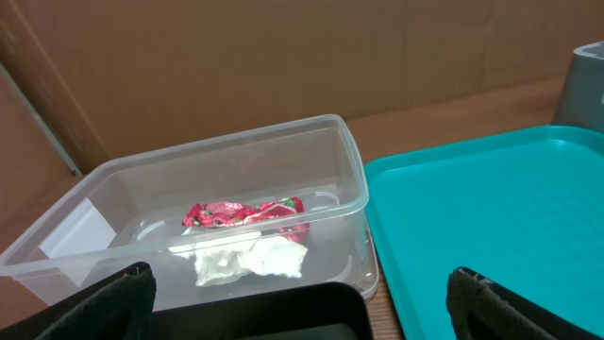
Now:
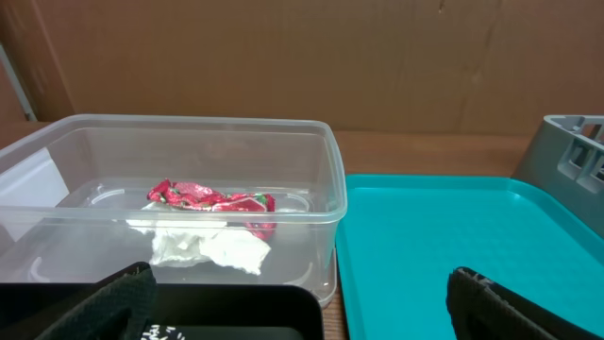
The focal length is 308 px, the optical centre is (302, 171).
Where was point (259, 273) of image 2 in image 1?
[299, 275]
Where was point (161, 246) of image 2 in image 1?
[204, 267]
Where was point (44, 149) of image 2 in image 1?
[86, 199]
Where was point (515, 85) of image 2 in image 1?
[535, 24]
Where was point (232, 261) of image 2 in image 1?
[272, 268]
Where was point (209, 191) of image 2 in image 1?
[239, 206]
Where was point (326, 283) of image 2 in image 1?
[368, 274]
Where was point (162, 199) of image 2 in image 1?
[196, 223]
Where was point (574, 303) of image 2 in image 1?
out of view
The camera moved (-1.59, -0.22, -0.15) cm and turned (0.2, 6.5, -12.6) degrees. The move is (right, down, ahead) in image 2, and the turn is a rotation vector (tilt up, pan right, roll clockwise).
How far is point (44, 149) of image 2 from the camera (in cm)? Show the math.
Match in image 1: (86, 199)
Lens distortion: small
Corrected for the turn = (86, 199) rotated by (-0.2, -6.5, 12.6) degrees = (28, 146)
Disparity in x = 28 - 44 = -16 px
Pixels from centre = 28 - 302 = -274 px
Depth = (focal length · move right - pixels from centre · move ahead) / disparity = (308 · (-1.59) - (-274) · (-0.15)) / (-16) = (-489.72 - 41.1) / (-16) = -530.82 / (-16) = 33.2 cm
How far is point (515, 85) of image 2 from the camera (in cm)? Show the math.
Match in image 1: (535, 24)
Lens distortion: small
Corrected for the turn = (535, 24) rotated by (-0.2, -6.5, 12.6) degrees = (508, 83)
Disparity in x = 508 - 515 = -7 px, too small to triangulate
Estimated depth ≈ 58.7 cm
